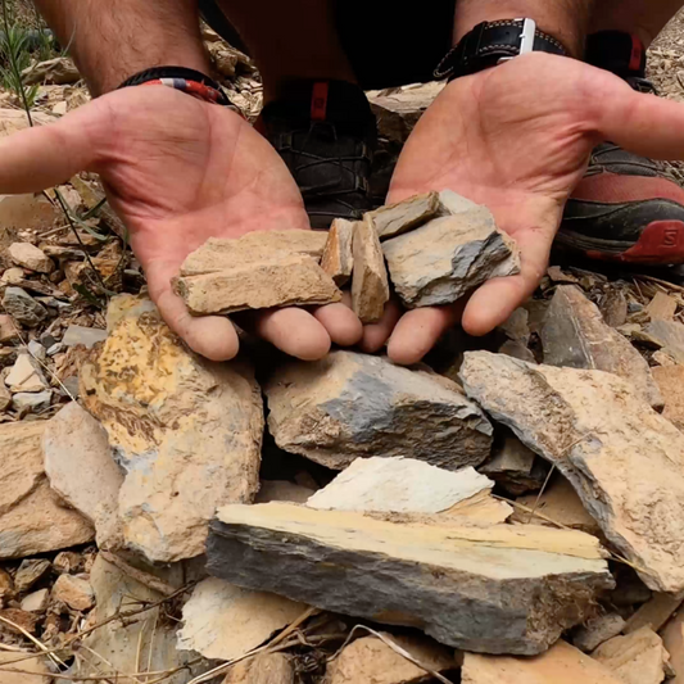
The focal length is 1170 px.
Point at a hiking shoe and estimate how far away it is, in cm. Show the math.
Position in the image: (326, 146)
Edge pixels: (308, 82), (347, 218)
Apparent size = √((347 − 308)² + (218 − 82)²) = 141 px
Real size ≈ 11.0 cm
Distance = focal length × real size ÷ apparent size = 1170 × 11.0 ÷ 141 = 91.3 cm
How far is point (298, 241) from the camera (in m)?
0.72
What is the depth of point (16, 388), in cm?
73.3
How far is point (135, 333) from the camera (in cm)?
67.3
